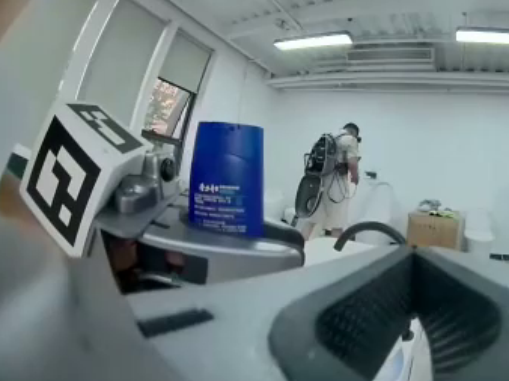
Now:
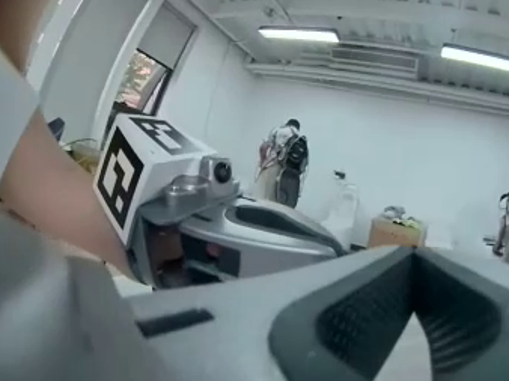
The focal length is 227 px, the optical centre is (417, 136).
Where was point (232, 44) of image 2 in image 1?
[250, 62]
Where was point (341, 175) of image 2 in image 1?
[372, 175]
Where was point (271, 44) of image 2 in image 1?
[288, 56]
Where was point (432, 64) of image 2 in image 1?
[448, 51]
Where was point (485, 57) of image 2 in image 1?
[501, 35]
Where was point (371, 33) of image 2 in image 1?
[383, 30]
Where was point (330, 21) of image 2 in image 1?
[341, 24]
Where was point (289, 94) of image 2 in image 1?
[312, 103]
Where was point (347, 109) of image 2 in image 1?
[370, 109]
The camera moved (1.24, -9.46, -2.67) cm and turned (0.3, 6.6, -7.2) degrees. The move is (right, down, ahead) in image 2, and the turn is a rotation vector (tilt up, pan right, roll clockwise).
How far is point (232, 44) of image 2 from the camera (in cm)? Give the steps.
Match in image 1: (250, 62)
Lens distortion: too large to triangulate
Estimated depth ≈ 298.6 cm
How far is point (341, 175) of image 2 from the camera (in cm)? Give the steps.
Match in image 1: (372, 175)
Lens distortion: small
With the camera's turn undone = (372, 175) rotated by (-0.3, -6.6, 7.2) degrees = (339, 170)
Shift in y = 170 - 175 = -5 px, too small to triangulate
Estimated depth ≈ 328.1 cm
